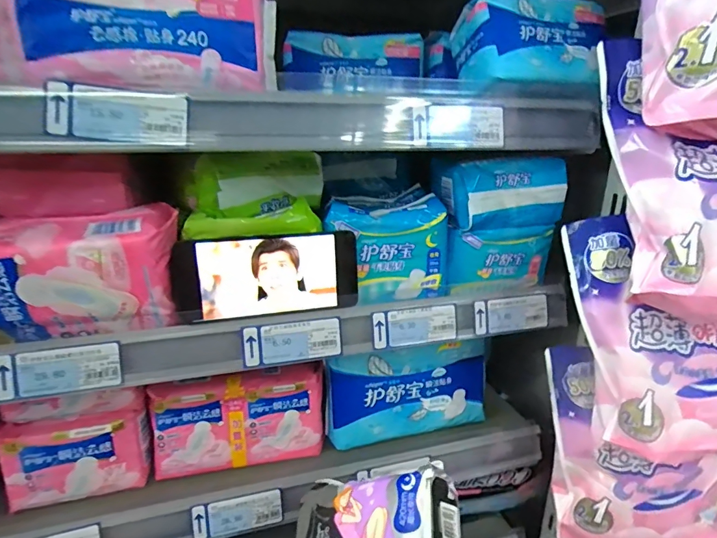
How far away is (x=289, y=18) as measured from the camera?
48.9 centimetres

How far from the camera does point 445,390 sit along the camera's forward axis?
0.53m

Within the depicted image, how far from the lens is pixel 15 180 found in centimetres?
37.6

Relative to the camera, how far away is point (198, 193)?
41.0cm

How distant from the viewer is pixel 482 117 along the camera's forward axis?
396 mm

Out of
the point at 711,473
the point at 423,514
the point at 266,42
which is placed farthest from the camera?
the point at 711,473

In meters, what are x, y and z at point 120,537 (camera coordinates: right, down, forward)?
(-0.245, 0.277, 0.427)

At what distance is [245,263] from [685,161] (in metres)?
0.38

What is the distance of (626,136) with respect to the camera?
13.52 inches

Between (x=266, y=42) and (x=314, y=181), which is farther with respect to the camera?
(x=314, y=181)

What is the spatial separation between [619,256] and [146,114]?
0.44 metres

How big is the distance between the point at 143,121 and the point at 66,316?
17.3cm

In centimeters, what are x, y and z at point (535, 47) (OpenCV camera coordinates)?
(17.0, -21.2, 39.8)

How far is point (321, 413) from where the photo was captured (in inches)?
20.15

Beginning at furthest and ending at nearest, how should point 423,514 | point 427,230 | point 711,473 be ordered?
point 711,473 → point 427,230 → point 423,514

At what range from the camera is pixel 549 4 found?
413 millimetres

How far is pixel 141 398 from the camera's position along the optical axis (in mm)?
464

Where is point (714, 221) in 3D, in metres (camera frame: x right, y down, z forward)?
(0.279, -0.037, 0.326)

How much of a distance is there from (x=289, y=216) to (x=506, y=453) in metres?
0.43

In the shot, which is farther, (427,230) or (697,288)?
(427,230)

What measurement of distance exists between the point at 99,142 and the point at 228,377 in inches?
11.43

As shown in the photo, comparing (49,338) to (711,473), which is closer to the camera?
(49,338)

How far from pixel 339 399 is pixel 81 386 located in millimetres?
266
